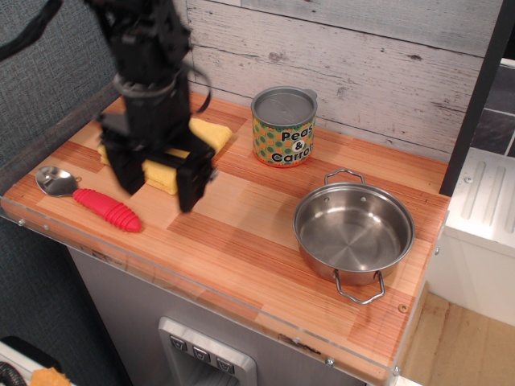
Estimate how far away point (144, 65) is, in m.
0.314
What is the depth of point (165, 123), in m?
0.352
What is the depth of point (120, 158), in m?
0.386
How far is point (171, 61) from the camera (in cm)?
32.0
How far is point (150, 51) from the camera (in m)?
0.307
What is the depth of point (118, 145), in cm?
38.2
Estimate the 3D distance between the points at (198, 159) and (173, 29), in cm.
9.5
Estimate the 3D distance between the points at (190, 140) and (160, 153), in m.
0.031
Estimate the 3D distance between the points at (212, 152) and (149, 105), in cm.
5.4
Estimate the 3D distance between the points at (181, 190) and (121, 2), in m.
0.156
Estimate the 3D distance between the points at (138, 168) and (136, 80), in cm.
10.9
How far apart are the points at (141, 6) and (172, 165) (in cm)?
13.3
